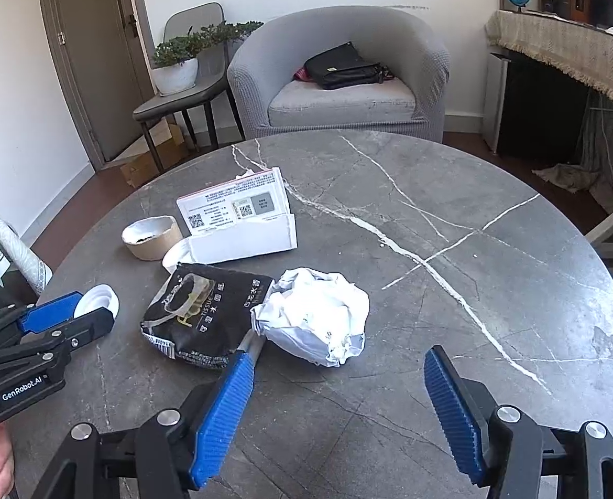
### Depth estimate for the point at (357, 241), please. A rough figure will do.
9 in

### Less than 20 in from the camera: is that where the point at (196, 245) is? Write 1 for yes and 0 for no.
1

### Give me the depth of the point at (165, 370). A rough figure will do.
7 in

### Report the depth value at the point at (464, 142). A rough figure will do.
55 in

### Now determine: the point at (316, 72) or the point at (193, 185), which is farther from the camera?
The point at (316, 72)

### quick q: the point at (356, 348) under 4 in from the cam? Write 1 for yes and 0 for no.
0

